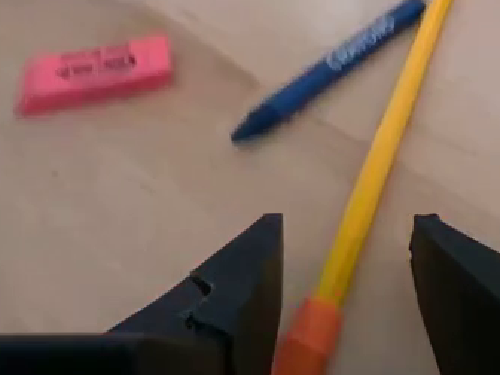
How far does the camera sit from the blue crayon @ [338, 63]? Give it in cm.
15.5 cm
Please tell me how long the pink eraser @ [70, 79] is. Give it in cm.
4.7 cm
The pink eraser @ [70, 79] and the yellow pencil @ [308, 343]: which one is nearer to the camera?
the yellow pencil
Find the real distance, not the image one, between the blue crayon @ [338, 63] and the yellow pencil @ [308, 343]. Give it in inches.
3.4 in
